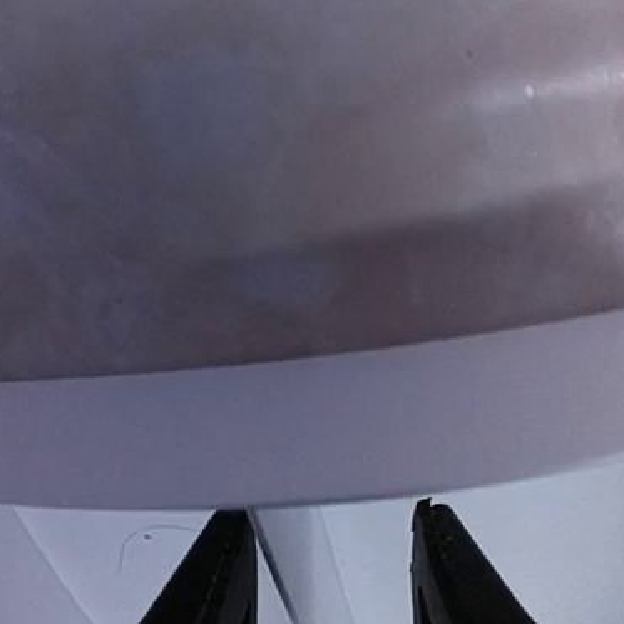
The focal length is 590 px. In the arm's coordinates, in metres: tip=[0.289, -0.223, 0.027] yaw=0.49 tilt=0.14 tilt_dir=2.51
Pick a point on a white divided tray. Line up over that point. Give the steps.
White divided tray: pixel (608, 450)
Going straight down, the gripper lands at: (337, 458)
Gap right in the picture ~ 0.036 m
Gap up in the picture ~ 0.032 m
Picture right, in the arm's axes = (cos(yaw), sin(yaw)) = (cos(0.49), sin(0.49)) = (0.882, 0.471)
Picture up, in the arm's axes = (-sin(yaw), cos(yaw)) = (-0.471, 0.882)
Move = gap right * picture right + gap up * picture up = 0.036 * (0.882, 0.471) + 0.032 * (-0.471, 0.882) = (0.017, 0.045) m
New position = tip + move = (0.289, -0.223) + (0.017, 0.045) = (0.306, -0.178) m
Distance to move = sqrt(0.017**2 + 0.045**2) = 0.048 m
Lined up before the move (within 0.02 m)? 0.048 >= 0.02, so no
